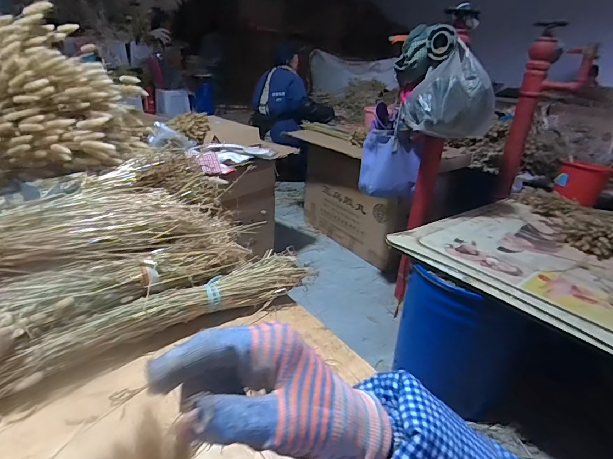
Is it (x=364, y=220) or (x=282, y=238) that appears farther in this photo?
(x=282, y=238)

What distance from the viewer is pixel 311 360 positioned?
23.6 cm

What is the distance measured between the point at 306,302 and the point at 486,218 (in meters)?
0.919

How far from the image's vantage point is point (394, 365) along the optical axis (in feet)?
4.552

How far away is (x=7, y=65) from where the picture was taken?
2.606ft

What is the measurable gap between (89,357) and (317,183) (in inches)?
73.88

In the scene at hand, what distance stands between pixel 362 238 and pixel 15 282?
1.707 meters

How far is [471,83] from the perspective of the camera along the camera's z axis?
1.293 meters

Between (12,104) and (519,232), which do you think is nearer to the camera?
(12,104)

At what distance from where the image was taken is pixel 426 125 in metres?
1.293

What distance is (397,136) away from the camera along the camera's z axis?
1.574 meters

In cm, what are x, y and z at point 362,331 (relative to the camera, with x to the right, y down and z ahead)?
(23.2, 42.3, 159.1)

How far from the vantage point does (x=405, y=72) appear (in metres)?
1.477

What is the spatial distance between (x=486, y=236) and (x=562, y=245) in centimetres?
25.0

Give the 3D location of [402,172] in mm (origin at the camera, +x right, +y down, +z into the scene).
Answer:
(405, -241, 1630)

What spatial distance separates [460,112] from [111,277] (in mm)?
1146

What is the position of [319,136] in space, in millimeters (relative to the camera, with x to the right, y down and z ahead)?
(79, -540, 2249)

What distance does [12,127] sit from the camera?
791 mm

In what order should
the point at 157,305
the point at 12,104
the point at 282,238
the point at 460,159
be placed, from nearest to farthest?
the point at 157,305
the point at 12,104
the point at 460,159
the point at 282,238

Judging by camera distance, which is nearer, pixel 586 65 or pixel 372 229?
pixel 586 65

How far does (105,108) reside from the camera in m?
0.920

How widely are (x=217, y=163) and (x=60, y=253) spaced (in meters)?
0.920

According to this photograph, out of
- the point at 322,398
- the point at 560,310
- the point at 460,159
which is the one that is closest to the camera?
the point at 322,398
